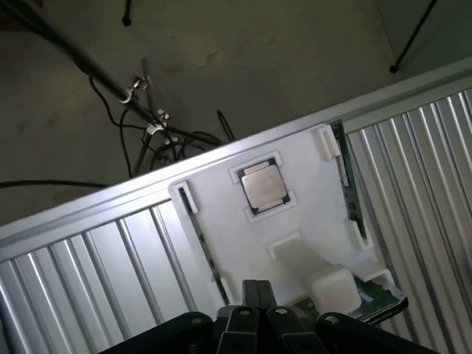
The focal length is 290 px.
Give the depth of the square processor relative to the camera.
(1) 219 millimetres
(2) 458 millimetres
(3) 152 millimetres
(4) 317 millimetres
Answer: (4)
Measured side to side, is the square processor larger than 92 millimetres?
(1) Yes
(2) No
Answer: (2)
